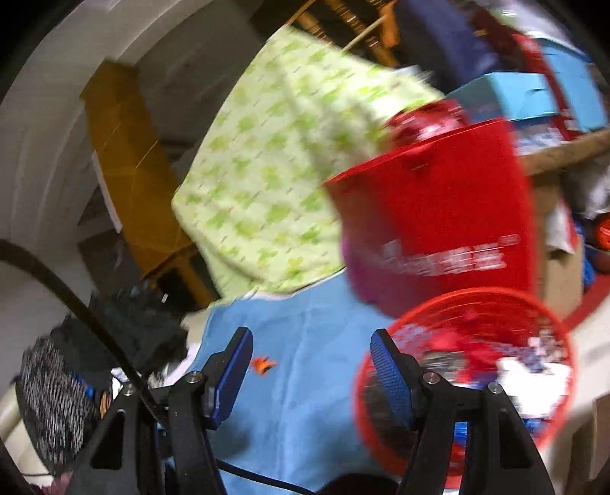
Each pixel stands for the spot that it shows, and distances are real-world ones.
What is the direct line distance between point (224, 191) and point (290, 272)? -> ~23.7 in
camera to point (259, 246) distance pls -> ~46.9 in
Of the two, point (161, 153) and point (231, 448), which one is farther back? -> Point (161, 153)
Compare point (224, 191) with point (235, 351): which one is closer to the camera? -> Point (235, 351)
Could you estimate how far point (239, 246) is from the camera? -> ~47.0 in
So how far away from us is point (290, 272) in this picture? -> ~43.1 in
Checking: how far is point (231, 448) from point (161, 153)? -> ~67.6 in
